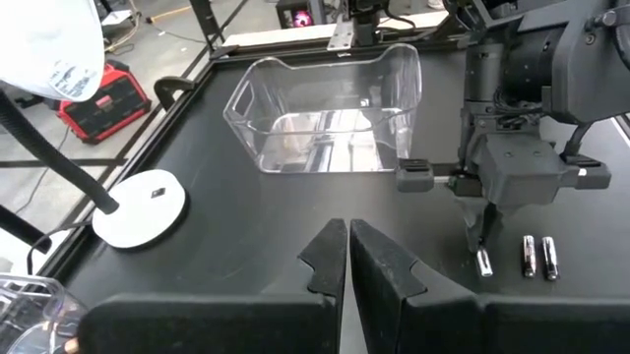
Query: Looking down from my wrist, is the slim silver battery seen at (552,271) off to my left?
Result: no
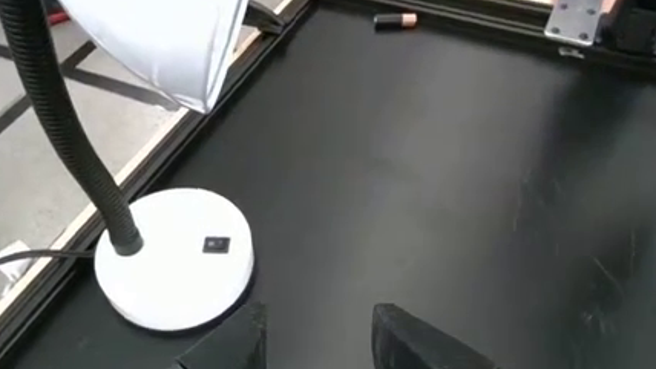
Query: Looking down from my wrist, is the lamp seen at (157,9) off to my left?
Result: yes
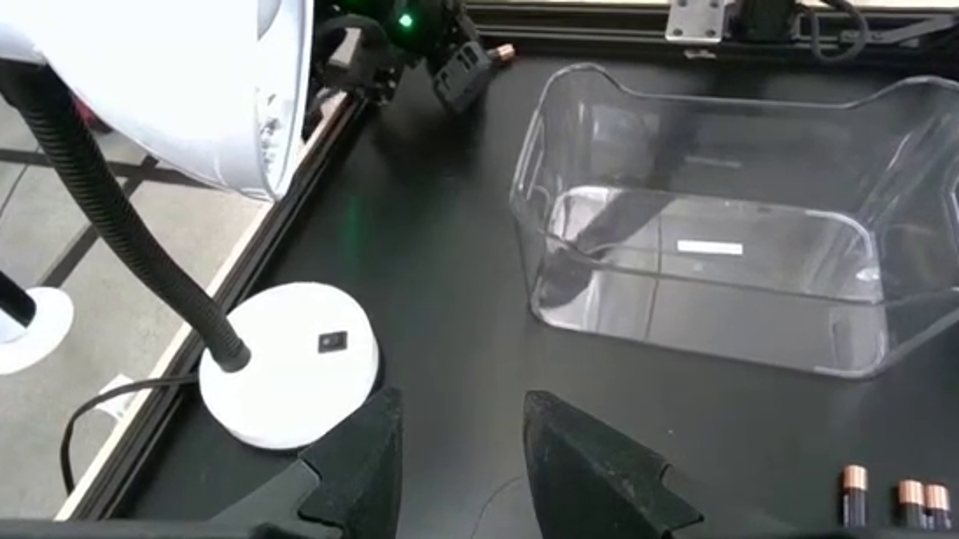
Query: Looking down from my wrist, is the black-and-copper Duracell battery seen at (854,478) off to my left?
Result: no
